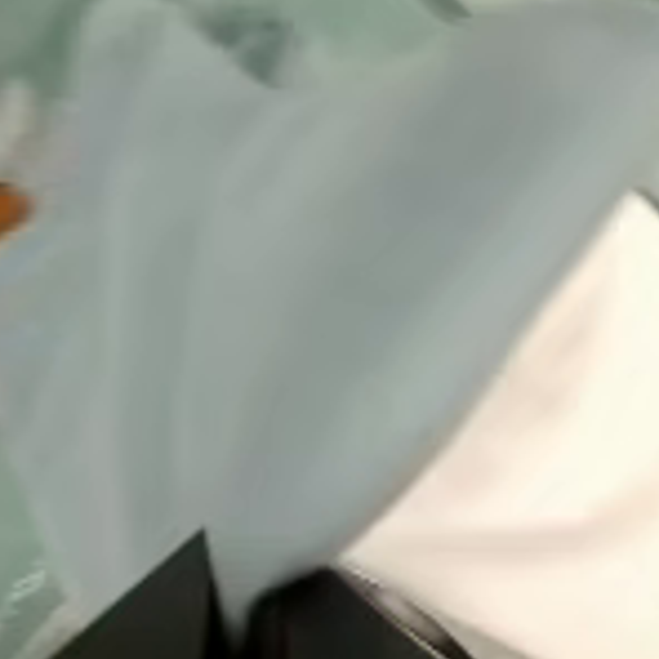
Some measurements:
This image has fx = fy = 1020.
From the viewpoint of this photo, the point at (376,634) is 5.6 inches away.
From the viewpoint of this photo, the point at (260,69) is 16.9 inches away.
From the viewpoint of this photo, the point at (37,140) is 16.8 inches away.
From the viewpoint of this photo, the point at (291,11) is 16.8 inches away.
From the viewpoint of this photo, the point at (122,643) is 5.3 inches away.
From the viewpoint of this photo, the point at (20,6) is 16.3 inches away.
